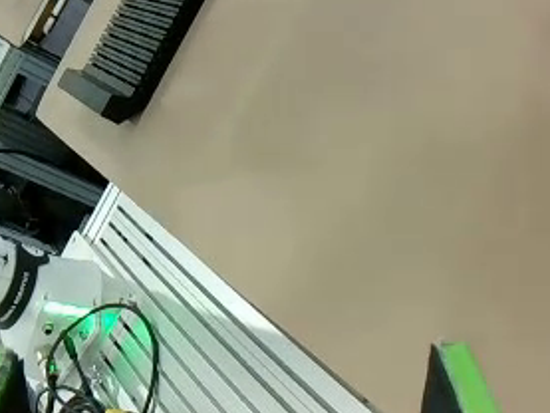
The camera sees point column 261, row 372 at a depth of 0.771 metres.
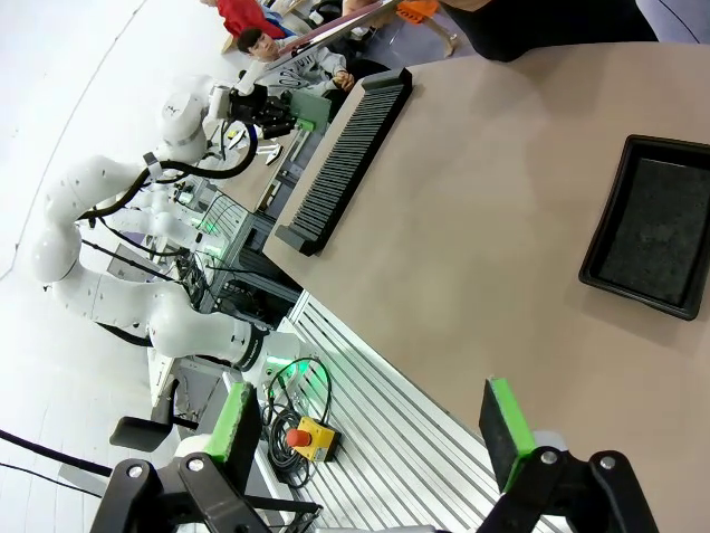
The camera sees point column 517, row 307 at a depth of 0.450 metres.
